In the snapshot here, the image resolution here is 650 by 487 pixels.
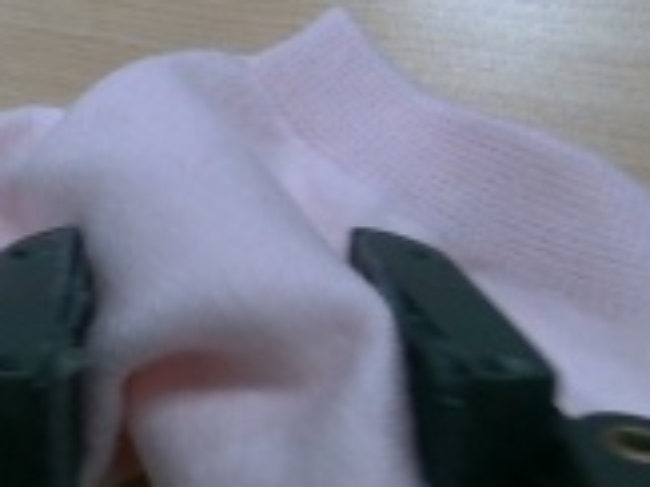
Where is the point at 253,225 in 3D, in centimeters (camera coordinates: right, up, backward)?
(-0.7, 0.2, -8.7)

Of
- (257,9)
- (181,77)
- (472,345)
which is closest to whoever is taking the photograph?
(472,345)

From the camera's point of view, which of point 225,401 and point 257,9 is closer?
point 225,401

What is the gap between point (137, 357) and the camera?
0.083 m

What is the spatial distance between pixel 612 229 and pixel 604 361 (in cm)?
1.6

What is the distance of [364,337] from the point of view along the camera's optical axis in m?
0.083

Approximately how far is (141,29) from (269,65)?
1.27 inches

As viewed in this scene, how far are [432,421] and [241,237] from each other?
0.98 inches

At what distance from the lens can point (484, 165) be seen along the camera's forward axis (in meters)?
0.112

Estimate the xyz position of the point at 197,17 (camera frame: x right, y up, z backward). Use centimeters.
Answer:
(-2.2, 3.9, -14.8)

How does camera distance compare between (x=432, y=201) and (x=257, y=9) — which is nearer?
(x=432, y=201)

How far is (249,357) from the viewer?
0.083 meters

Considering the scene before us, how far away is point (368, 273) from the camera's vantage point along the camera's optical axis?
0.093 meters

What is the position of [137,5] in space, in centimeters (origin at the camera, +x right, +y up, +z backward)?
(-3.3, 4.1, -14.8)

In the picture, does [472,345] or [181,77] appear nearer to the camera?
[472,345]

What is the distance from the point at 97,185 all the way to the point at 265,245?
0.021m

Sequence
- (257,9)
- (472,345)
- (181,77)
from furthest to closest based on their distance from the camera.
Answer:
(257,9) → (181,77) → (472,345)

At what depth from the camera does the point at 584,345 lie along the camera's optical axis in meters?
0.101

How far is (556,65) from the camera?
14.9 centimetres

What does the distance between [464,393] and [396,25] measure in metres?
0.091

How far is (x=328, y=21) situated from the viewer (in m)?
0.136

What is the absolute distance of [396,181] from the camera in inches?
4.45

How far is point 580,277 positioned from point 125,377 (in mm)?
52
